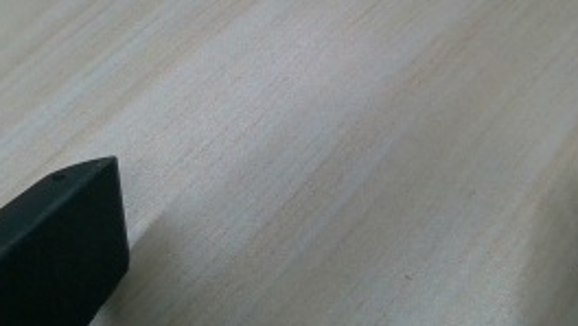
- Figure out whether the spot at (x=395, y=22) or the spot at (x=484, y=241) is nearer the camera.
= spot at (x=484, y=241)
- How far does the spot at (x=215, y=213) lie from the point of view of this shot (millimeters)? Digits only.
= 105
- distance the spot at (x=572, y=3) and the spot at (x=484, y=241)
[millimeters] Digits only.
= 75
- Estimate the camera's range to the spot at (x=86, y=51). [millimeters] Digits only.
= 125
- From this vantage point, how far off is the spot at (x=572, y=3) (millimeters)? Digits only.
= 124
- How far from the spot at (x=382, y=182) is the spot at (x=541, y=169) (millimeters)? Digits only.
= 37
